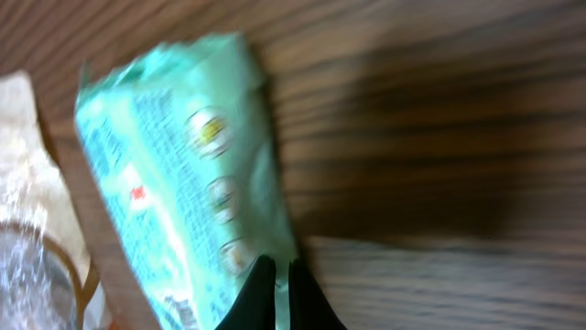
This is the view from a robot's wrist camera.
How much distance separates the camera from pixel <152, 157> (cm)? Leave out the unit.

9.3

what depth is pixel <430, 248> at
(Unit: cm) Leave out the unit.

9.3

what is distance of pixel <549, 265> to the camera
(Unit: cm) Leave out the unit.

8.0

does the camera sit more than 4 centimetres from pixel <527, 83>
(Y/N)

Y

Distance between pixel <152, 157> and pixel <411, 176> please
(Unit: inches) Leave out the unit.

3.2

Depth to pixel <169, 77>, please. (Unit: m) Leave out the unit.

0.083

